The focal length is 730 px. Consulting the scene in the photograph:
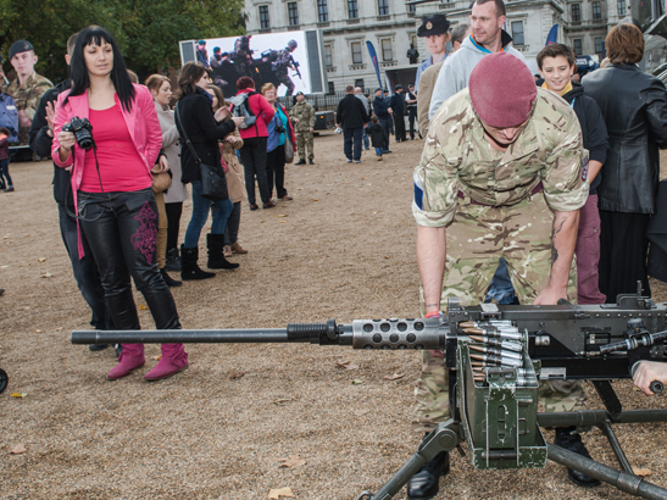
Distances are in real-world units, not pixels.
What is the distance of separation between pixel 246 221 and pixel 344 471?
28.0 ft

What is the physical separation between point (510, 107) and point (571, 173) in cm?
61

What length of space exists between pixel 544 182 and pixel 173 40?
48.8 metres

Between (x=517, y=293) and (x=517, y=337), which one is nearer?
(x=517, y=337)

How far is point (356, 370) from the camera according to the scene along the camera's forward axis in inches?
209

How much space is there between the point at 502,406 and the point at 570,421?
720 mm

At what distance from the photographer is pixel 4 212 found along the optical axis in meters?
16.0

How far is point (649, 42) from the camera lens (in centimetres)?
1639

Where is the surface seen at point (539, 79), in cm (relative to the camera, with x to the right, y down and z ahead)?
(244, -202, 841)

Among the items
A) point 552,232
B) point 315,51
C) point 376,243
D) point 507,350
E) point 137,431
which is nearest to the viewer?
point 507,350

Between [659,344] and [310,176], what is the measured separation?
51.6 ft

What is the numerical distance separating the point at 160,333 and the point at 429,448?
1.12 metres

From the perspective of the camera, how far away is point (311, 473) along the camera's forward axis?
3.85m

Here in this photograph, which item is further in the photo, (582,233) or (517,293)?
(582,233)

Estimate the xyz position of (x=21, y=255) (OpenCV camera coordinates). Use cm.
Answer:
(-437, 8, 1104)

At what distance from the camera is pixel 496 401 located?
229 centimetres

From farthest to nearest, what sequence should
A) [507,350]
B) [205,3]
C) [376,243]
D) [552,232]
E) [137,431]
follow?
[205,3] → [376,243] → [137,431] → [552,232] → [507,350]

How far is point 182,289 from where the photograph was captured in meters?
8.09

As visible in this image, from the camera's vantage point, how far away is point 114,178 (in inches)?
200

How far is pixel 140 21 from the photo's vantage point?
48492 millimetres

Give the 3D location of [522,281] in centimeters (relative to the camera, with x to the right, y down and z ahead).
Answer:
(93, 15, 351)

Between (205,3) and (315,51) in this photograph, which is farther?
(205,3)

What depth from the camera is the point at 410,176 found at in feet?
54.6
